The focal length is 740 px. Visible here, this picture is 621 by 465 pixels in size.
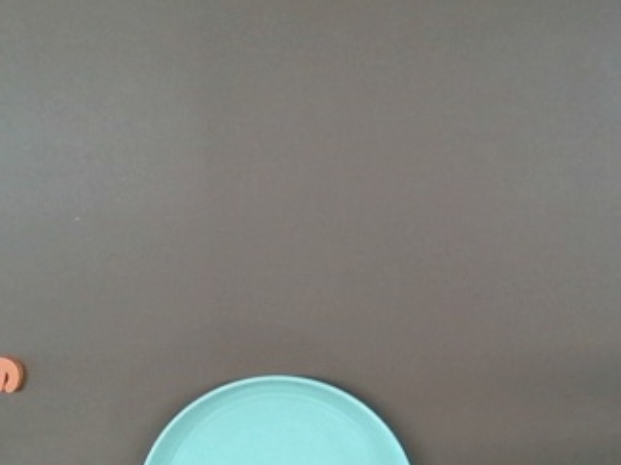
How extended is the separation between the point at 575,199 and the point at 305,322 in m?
0.210

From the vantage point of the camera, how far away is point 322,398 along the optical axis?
512 mm

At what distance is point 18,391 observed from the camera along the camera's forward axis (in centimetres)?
53.2

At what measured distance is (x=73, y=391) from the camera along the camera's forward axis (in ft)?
1.742

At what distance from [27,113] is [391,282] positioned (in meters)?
0.283

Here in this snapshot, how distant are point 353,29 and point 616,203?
22.1 centimetres

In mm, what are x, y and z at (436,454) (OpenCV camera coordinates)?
(91, 162, 527)

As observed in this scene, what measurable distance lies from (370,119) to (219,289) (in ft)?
0.526

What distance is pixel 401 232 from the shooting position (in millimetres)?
526

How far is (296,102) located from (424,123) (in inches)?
3.57

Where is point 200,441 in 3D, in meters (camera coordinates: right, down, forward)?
(-0.079, 0.149, 0.520)

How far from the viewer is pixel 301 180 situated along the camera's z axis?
527mm

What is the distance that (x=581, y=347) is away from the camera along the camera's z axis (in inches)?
20.65

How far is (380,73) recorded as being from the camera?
0.525 m

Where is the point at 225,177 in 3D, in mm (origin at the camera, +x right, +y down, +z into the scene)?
(-60, -38, 528)

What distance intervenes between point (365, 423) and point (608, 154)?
255 mm

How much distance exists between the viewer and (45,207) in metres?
0.530

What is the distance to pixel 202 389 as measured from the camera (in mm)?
530
